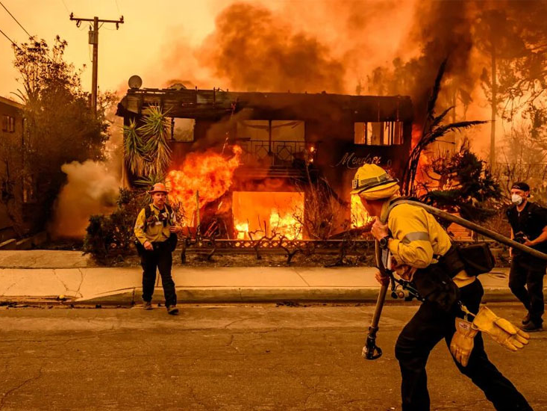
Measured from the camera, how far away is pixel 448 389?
4553mm

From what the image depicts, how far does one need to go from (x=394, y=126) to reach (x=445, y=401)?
52.6ft

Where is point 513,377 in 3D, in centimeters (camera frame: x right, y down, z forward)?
(202, 145, 489)

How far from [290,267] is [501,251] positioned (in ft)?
14.0

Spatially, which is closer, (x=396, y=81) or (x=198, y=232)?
(x=198, y=232)

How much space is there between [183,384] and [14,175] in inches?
696

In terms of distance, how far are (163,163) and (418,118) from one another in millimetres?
8872

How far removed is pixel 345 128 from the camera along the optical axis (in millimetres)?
19130

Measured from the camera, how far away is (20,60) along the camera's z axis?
22747mm

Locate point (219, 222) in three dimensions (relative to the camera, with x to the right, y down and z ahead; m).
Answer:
(-1.60, 0.50, 17.31)

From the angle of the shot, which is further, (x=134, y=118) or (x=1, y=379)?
(x=134, y=118)

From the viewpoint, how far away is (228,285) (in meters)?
8.58

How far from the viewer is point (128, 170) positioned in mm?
17851

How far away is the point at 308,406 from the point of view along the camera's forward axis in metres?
4.20

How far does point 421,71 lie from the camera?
21.9 metres

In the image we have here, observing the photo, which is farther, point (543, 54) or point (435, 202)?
point (543, 54)

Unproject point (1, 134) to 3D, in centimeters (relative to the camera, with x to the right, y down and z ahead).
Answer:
(-1026, -266, 2186)

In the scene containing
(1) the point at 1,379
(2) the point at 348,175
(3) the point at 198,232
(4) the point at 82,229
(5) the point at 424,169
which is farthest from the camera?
(4) the point at 82,229

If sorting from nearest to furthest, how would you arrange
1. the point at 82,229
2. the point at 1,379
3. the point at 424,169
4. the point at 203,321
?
the point at 1,379, the point at 203,321, the point at 424,169, the point at 82,229

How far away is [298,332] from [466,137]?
35.6 ft

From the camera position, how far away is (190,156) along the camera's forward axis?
17.6 m

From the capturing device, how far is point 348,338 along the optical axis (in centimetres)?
611

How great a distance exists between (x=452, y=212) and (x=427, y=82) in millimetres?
9592
